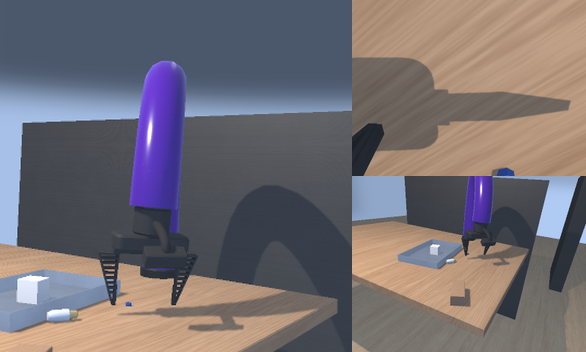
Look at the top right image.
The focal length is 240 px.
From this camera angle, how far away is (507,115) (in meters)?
0.13

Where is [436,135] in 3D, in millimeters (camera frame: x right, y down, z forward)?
(-18, 26, 138)

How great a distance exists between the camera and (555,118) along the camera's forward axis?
0.424ft

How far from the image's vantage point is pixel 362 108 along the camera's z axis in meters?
0.13

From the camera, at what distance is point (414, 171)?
0.16 metres

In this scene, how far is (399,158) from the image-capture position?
0.15 m

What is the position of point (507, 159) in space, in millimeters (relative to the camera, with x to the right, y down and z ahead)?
(23, 42, 150)

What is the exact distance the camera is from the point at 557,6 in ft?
0.30

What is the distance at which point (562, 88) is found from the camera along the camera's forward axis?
11.7 centimetres

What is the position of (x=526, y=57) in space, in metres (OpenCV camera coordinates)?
(0.026, -0.014, 0.107)

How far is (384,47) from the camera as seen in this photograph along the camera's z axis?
0.10 metres

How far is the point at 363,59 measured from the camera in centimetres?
10.9
